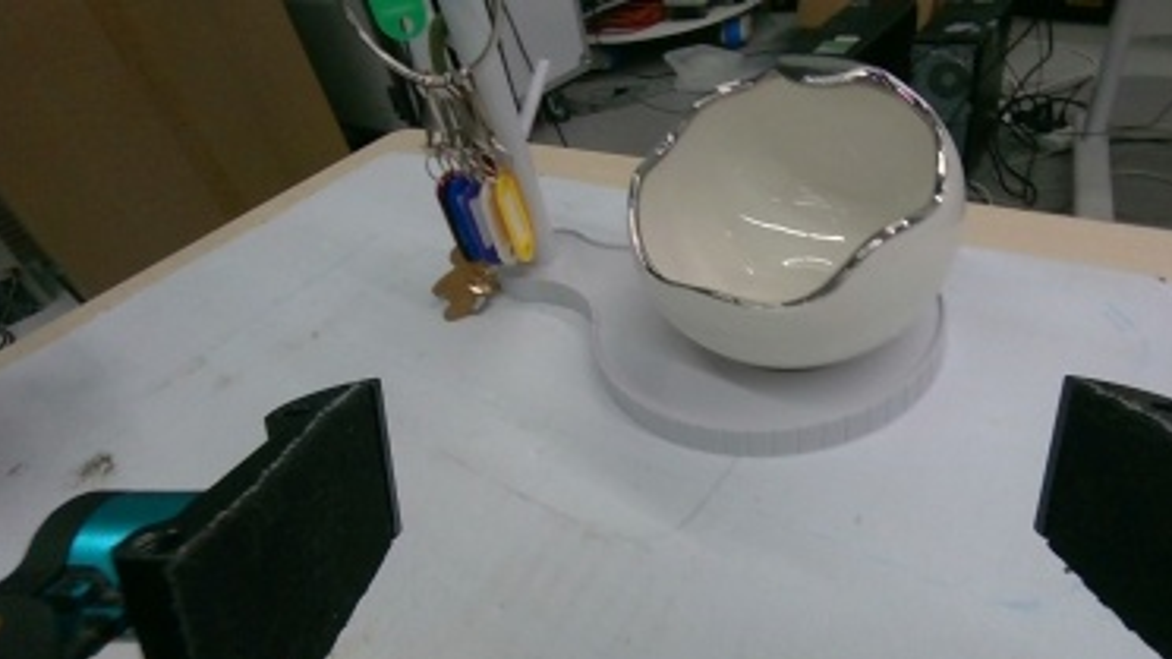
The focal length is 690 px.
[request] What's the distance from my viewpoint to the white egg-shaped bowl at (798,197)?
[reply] 32.6 centimetres
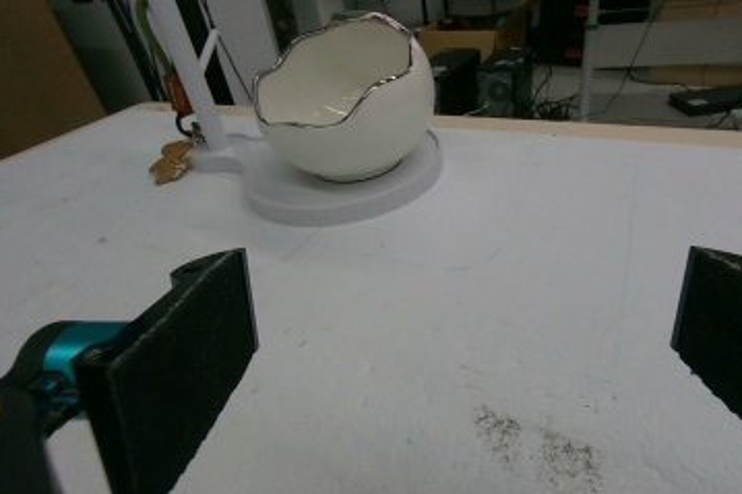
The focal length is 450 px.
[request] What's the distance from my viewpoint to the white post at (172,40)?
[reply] 37.2 centimetres
